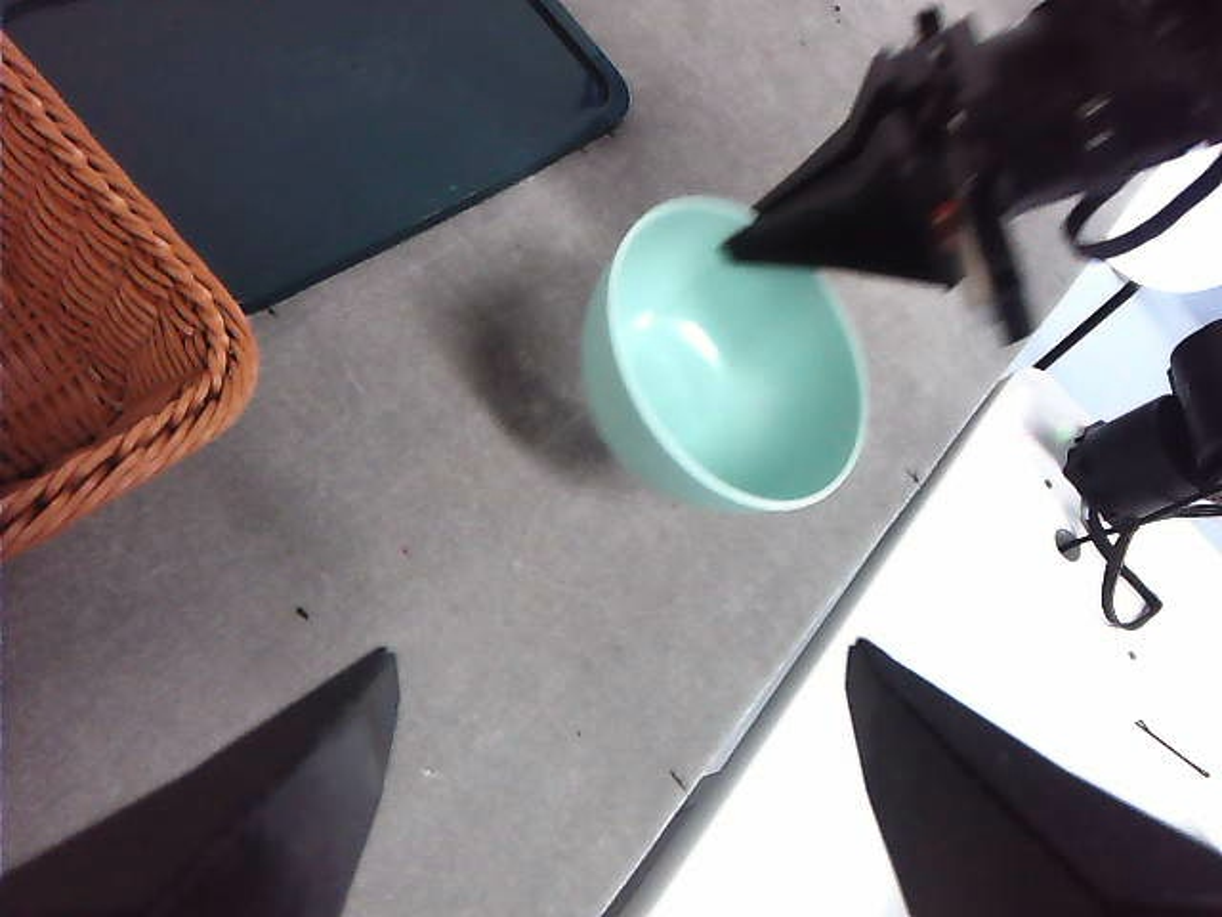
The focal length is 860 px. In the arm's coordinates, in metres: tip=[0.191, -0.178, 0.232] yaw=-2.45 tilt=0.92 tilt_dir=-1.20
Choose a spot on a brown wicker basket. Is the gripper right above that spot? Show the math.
Brown wicker basket: pixel (128, 354)
Where the gripper would land: (395, 825)
Error right in the image ≈ -0.111 m
Error up in the image ≈ 0.137 m
Image right, in the arm's axes = (cos(yaw), sin(yaw)) = (cos(-2.45), sin(-2.45)) = (-0.770, -0.638)
Image up, in the arm's axes = (-sin(yaw), cos(yaw)) = (0.638, -0.770)
Move = error right × image right + error up × image up = -0.111 × (-0.770, -0.638) + 0.137 × (0.638, -0.770) = (0.173, -0.035) m
Goal = tip + move = (0.191, -0.178) + (0.173, -0.035) = (0.364, -0.213) m
Distance to move = √(0.173² + (-0.035)²) = 0.177 m
Lined up (within 0.02 m)? 0.177 ≥ 0.02, so no
